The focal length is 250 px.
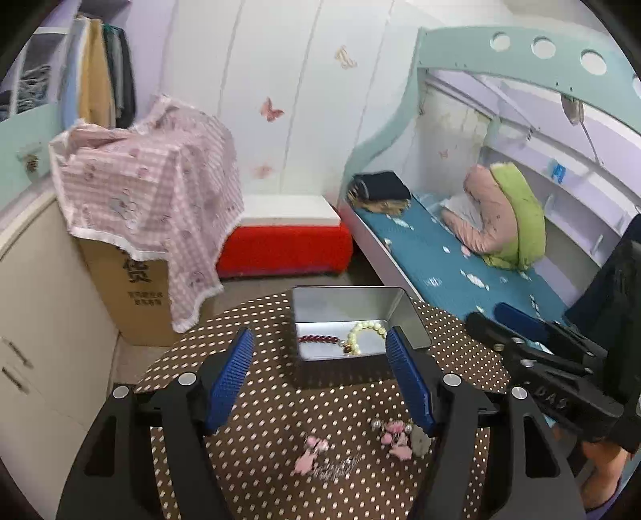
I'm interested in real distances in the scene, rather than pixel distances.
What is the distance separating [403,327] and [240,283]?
1.160 metres

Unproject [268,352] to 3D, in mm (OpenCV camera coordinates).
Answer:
(-61, 98, 270)

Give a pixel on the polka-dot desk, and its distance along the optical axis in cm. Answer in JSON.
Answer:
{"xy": [341, 404], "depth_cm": 23.4}

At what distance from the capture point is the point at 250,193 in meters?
1.354

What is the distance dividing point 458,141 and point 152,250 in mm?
1948

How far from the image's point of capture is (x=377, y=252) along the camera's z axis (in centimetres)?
116.8

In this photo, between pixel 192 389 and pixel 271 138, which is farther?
pixel 271 138

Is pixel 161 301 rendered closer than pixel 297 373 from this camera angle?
No

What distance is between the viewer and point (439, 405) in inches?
2.61

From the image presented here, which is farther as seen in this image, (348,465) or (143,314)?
(143,314)

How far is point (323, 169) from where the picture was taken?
1.395 meters

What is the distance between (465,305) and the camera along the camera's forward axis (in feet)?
2.791

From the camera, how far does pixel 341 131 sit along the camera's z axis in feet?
4.167

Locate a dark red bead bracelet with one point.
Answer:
(318, 339)

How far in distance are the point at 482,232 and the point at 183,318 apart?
1.467 metres

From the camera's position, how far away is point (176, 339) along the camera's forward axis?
0.876 m

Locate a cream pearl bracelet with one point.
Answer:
(367,332)

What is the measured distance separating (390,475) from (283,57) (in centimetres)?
148.8

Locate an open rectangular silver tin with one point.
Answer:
(405, 320)

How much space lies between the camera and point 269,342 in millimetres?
283

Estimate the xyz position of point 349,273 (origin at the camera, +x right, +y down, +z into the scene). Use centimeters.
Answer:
(17.7, 3.3, 157.4)
